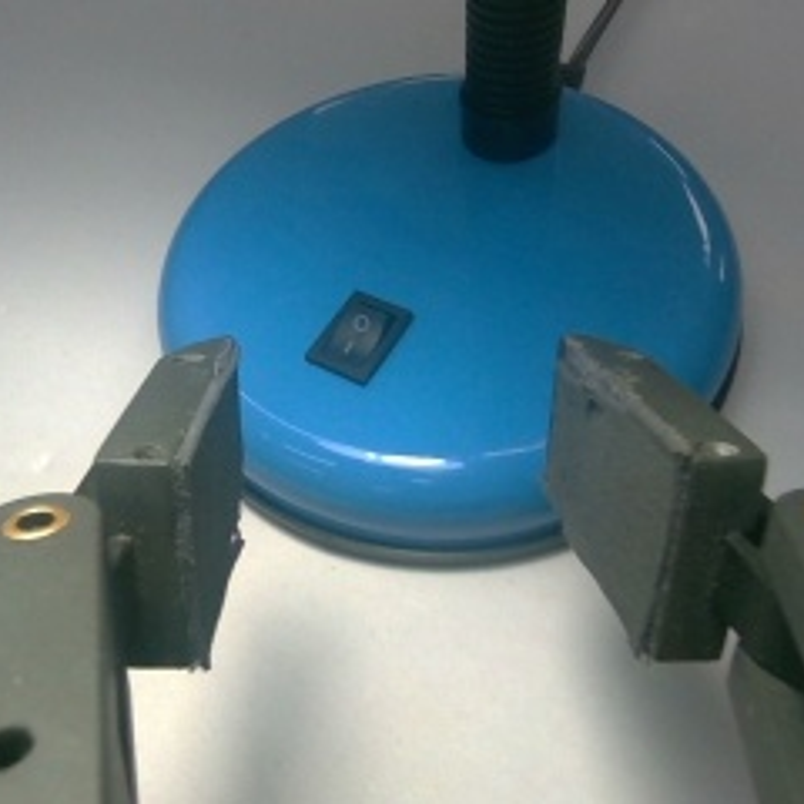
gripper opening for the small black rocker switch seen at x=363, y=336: 14 millimetres
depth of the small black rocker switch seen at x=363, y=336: 157 millimetres
